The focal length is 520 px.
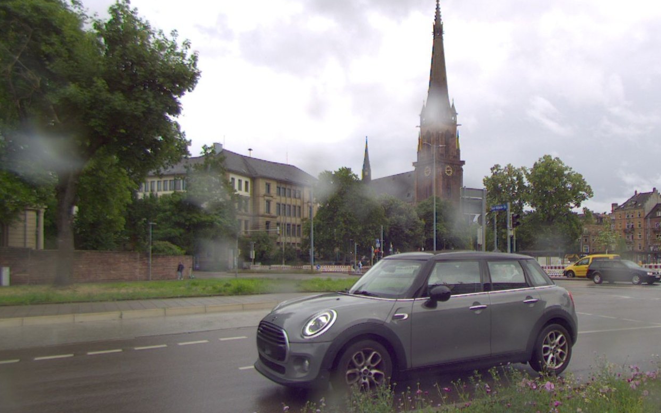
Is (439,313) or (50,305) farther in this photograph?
(50,305)

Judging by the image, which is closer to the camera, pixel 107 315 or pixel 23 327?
pixel 23 327

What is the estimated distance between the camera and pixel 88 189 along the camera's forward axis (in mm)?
39412

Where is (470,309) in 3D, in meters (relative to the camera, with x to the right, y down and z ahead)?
(1.53, 1.08, 5.48)

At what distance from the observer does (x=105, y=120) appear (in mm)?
18726

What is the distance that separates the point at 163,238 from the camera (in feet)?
166

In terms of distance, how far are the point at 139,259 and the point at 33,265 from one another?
919cm

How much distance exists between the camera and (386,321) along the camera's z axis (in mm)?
5223

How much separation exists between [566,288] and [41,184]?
103 ft

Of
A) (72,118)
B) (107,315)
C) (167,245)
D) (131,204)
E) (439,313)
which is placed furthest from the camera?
(131,204)

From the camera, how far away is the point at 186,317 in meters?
14.1

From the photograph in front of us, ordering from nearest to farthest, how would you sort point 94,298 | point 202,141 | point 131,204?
point 94,298 → point 131,204 → point 202,141

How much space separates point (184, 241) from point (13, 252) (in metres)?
23.3

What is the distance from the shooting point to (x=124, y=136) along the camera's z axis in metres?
20.0

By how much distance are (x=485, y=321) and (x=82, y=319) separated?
35.2ft

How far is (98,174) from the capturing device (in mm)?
37711

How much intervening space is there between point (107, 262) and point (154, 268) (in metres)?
5.70

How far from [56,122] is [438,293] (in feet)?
54.1

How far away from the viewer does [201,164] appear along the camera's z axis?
6596cm

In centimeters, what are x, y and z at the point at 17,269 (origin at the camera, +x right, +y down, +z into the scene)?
(-1986, 400, 3584)

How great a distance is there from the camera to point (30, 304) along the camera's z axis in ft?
48.1

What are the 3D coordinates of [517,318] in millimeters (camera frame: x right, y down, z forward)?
(2140, 1230, 5712)

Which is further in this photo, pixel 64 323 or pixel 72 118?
pixel 72 118
